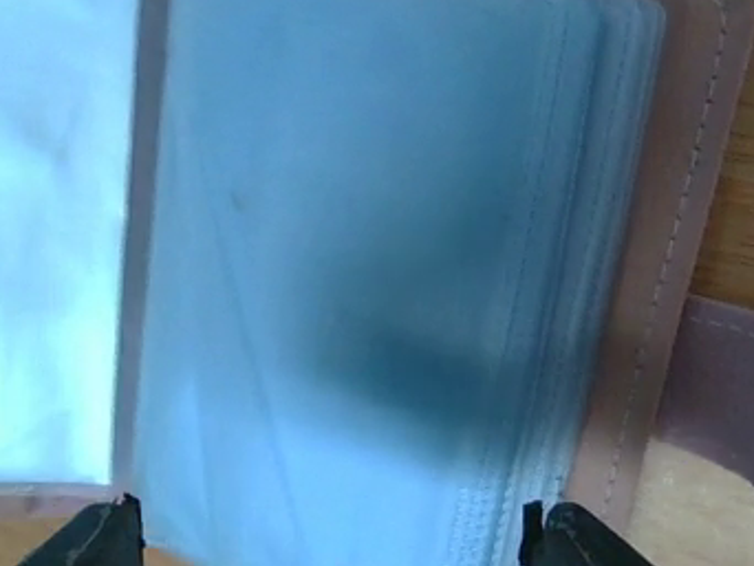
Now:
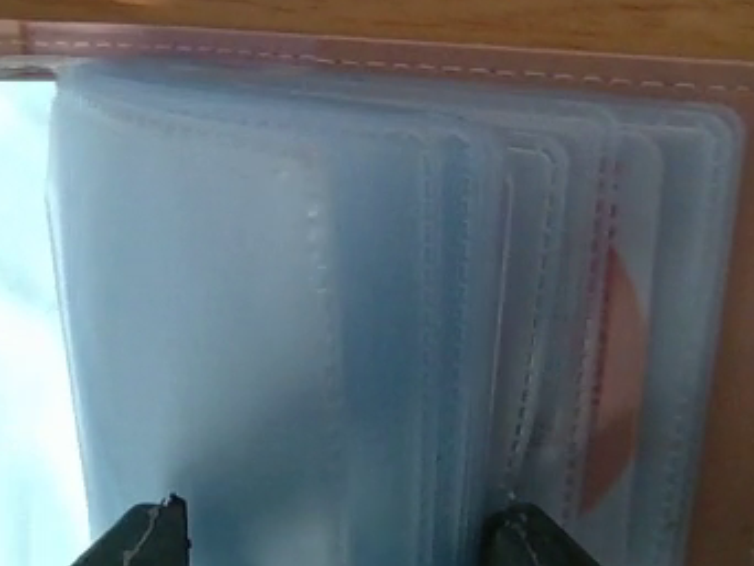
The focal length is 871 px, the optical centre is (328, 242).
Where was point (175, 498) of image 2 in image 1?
on the gripper
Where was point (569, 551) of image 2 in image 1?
on the gripper
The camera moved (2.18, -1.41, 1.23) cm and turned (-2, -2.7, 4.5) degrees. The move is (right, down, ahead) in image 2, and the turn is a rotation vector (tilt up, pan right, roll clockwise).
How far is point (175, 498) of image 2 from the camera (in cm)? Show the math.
Same point in image 1: it moves with the camera, so can't triangulate
Depth ≈ 10.1 cm
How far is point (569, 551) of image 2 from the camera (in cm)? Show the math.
Same point in image 1: it moves with the camera, so can't triangulate
Depth ≈ 7.9 cm
